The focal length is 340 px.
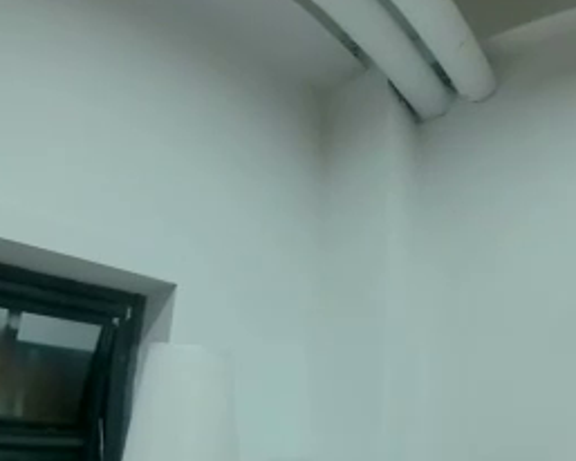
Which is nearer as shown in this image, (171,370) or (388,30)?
(171,370)

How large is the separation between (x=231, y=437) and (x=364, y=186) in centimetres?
118.7

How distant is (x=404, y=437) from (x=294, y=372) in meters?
0.47

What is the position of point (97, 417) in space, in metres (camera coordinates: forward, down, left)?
(1.066, 0.675, 0.752)

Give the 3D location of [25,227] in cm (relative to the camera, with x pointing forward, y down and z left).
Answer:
(78.0, -4.5, 67.7)

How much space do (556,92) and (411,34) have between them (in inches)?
24.18

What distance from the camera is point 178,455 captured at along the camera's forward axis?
307mm

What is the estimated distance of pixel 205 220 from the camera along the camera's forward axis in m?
1.15

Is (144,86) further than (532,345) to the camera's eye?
Yes

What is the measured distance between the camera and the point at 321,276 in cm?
138.4

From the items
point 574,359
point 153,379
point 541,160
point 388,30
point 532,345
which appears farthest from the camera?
point 388,30

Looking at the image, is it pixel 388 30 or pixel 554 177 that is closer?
pixel 554 177

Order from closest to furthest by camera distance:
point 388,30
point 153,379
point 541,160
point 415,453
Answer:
point 153,379 < point 415,453 < point 541,160 < point 388,30

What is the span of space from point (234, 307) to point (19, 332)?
805 millimetres

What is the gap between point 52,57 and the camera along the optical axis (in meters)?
0.94

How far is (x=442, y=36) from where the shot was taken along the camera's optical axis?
3.873 feet

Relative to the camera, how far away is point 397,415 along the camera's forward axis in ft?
3.21

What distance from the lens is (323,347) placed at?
122.7cm

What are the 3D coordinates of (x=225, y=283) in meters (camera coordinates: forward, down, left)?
(1.120, 0.172, 0.212)

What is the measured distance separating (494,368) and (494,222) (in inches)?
20.91

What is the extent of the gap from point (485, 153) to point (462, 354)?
80.5 centimetres

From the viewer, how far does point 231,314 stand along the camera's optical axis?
109.9 centimetres

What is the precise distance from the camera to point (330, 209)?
149.3 cm
